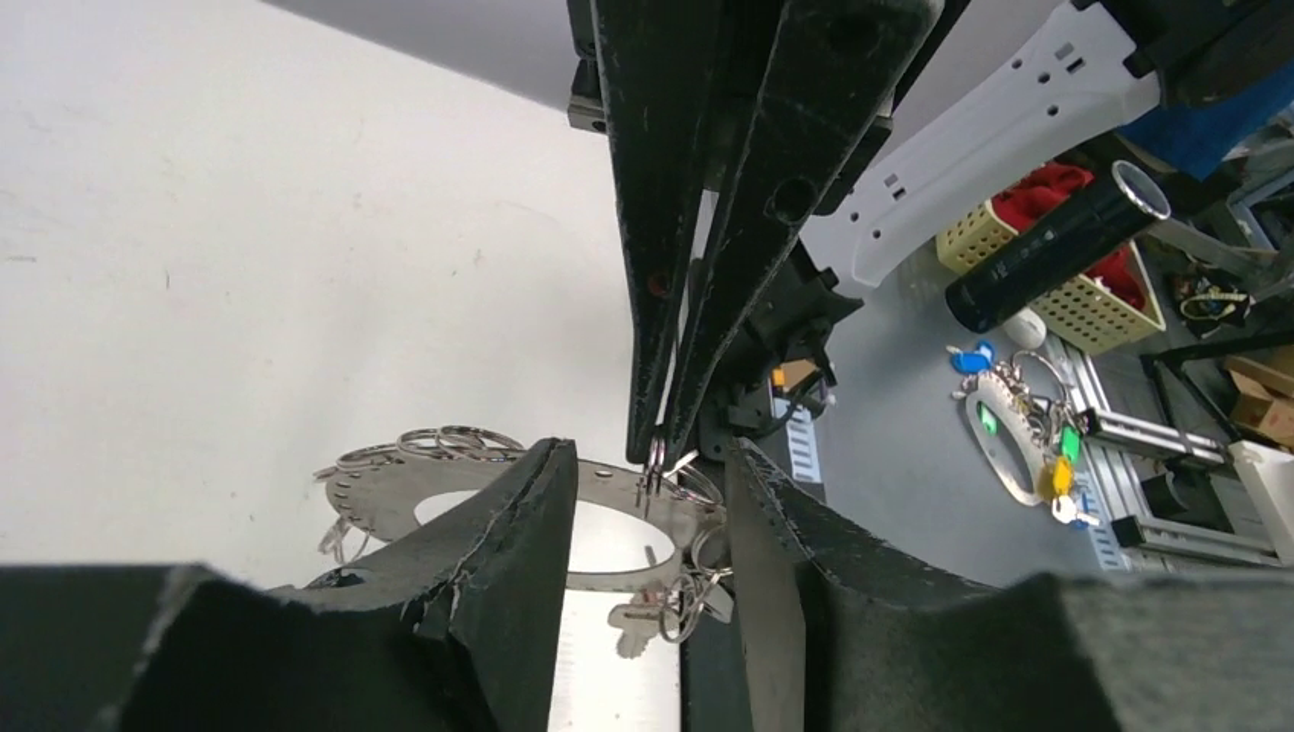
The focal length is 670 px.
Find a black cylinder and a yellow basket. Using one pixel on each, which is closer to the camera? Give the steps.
Black cylinder: pixel (1116, 206), depth ≈ 59.6 cm
Yellow basket: pixel (1081, 311), depth ≈ 77.4 cm
Comparison: 59.6 < 77.4
Answer: black cylinder
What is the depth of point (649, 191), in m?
0.128
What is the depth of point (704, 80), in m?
0.111
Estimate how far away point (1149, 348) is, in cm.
269.4
